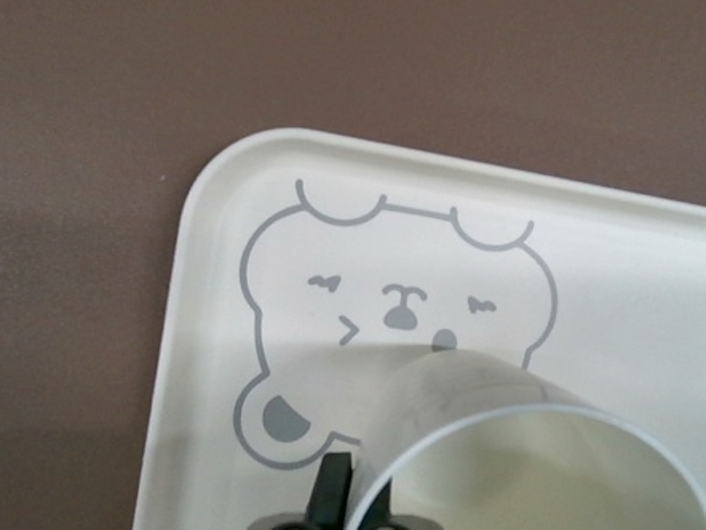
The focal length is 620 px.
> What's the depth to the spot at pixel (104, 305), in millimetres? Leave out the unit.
194
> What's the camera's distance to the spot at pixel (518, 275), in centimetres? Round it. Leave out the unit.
20
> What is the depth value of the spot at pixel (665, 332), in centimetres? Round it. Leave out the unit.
21
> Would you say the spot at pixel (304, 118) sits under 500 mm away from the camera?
Yes
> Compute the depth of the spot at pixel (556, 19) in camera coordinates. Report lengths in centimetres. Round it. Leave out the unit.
21
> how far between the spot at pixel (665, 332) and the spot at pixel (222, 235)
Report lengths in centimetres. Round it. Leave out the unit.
15
